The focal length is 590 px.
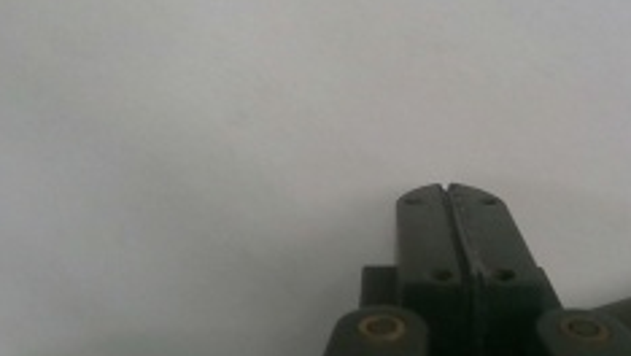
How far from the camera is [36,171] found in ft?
0.406

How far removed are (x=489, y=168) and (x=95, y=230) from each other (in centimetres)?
7.7

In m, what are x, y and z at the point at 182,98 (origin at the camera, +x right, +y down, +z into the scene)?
(-0.026, -0.016, 0.122)

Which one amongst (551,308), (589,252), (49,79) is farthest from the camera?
(49,79)

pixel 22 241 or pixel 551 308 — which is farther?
pixel 22 241

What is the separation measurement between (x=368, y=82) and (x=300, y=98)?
0.014 meters

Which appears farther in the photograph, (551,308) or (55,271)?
(55,271)

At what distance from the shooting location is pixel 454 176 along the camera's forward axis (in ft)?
0.365

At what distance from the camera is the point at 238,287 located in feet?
0.373

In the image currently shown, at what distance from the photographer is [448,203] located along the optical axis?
0.094m

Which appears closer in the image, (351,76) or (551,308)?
(551,308)

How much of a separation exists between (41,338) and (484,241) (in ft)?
0.286

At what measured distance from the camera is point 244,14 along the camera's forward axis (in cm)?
12.3

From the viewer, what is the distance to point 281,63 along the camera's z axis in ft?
0.394

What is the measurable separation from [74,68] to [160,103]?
0.020 m

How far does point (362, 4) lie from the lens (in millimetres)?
120

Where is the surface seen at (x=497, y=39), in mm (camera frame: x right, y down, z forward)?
(36, -28, 114)

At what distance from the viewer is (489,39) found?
115mm

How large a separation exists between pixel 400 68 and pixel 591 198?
45 millimetres

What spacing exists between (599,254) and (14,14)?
0.127 m

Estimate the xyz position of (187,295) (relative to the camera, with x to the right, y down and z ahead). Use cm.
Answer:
(-2.4, 2.2, 11.5)

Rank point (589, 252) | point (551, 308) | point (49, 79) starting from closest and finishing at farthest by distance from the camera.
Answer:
point (551, 308), point (589, 252), point (49, 79)

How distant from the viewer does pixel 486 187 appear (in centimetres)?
11.0
